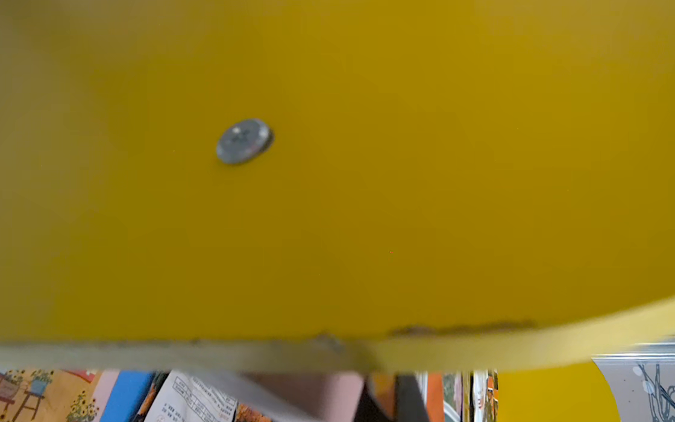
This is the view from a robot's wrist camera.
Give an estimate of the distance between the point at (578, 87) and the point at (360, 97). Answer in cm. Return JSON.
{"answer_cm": 3.9}
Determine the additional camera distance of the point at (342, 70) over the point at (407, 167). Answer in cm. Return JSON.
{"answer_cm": 2.2}
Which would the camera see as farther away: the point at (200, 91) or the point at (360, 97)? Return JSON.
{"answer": "point at (200, 91)"}
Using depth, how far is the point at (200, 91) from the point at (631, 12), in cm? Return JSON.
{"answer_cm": 9.3}
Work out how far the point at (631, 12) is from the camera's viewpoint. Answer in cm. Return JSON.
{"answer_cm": 6.2}
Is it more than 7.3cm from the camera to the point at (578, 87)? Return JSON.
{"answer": false}
